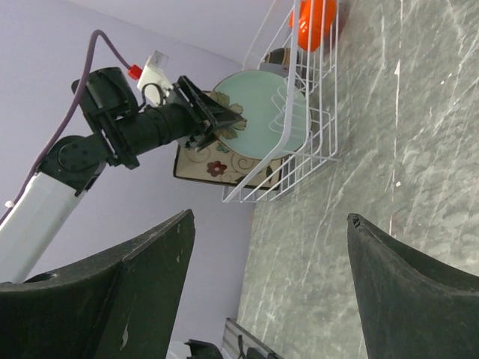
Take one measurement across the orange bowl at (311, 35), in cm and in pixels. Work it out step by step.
Real span ≈ 6.3 cm
Edge pixels: (298, 24), (330, 26)
Span in pixels = √((330 − 298)² + (26 − 24)²) = 32 px
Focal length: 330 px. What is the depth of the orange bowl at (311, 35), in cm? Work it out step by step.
Depth = focal length × real span / span in pixels = 330 × 6.3 / 32 = 65.0 cm
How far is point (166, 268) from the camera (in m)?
0.113
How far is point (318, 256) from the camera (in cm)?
50.6
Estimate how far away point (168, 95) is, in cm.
50.7
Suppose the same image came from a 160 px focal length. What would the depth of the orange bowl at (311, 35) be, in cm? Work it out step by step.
Depth = focal length × real span / span in pixels = 160 × 6.3 / 32 = 31.5 cm
